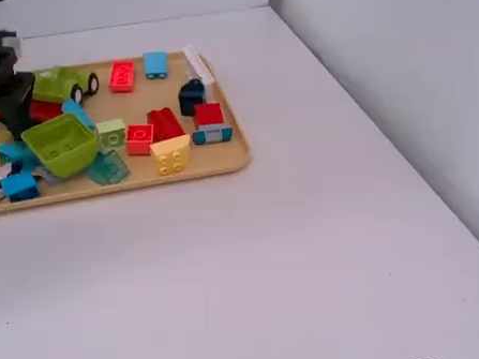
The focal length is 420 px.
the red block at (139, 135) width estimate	3.2 cm
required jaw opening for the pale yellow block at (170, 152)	4.1 cm
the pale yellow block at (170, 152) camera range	46.7 cm
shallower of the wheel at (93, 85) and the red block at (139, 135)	the red block
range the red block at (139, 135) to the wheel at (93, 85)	14.0 cm
